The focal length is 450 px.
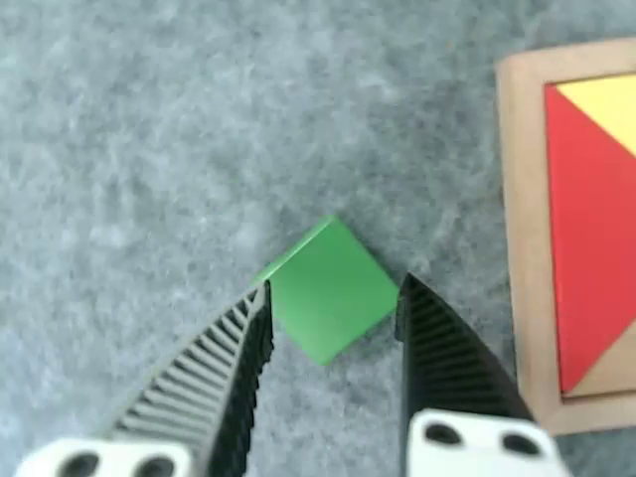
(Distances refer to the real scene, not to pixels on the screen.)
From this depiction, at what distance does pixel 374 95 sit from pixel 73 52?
0.095 m

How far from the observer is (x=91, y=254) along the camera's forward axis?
0.150m

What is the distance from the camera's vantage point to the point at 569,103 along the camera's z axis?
0.431ft

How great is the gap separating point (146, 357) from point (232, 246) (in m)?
0.049

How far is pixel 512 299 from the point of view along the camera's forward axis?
0.485 feet

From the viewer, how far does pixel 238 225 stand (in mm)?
148

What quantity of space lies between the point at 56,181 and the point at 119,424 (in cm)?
9.8

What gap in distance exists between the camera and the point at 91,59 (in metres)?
0.141

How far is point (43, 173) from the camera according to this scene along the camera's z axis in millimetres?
146

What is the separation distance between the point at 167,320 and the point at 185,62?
8.4cm

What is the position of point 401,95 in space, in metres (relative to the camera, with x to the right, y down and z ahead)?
(0.027, -0.045, 0.141)

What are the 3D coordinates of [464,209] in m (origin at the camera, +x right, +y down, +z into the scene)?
(0.048, -0.010, 0.145)

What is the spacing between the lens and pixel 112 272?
0.494ft

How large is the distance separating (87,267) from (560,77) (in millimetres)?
159

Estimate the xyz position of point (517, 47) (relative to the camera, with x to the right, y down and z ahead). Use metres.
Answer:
(0.062, -0.059, 0.139)

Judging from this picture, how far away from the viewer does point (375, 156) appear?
0.472 ft

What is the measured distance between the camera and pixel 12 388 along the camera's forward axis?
156 millimetres

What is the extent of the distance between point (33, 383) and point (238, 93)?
0.122m
